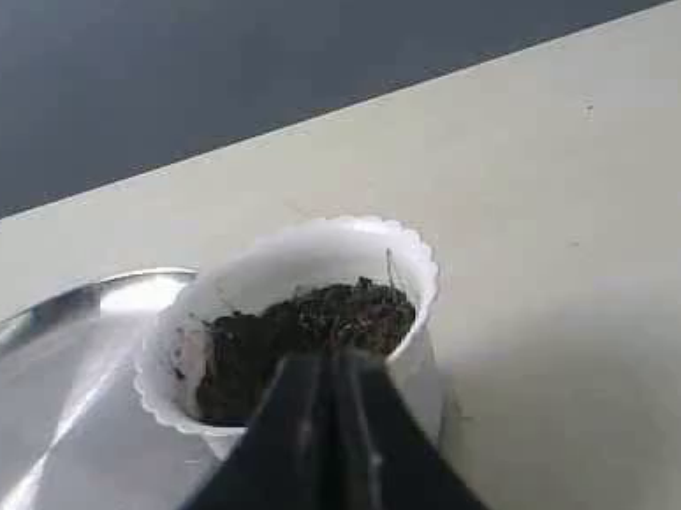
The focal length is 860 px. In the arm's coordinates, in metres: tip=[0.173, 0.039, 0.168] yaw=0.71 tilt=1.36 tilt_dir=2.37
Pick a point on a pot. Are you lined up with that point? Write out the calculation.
Pot: pixel (305, 308)
Where the gripper would land if it went straight down: below the picture
Gap right in the picture ~ -0.070 m
Gap up in the picture ~ 0.209 m
Picture right, in the arm's axes = (cos(yaw), sin(yaw)) = (cos(0.71), sin(0.71)) = (0.758, 0.652)
Picture up, in the arm's axes = (-sin(yaw), cos(yaw)) = (-0.652, 0.758)
Move = gap right * picture right + gap up * picture up = -0.070 * (0.758, 0.652) + 0.209 * (-0.652, 0.758) = (-0.189, 0.113) m
New position = tip + move = (0.173, 0.039) + (-0.189, 0.113) = (-0.016, 0.152) m
Length of the move = sqrt((-0.189)**2 + 0.113**2) = 0.220 m
Lined up (within 0.02 m)? 0.220 >= 0.02, so no
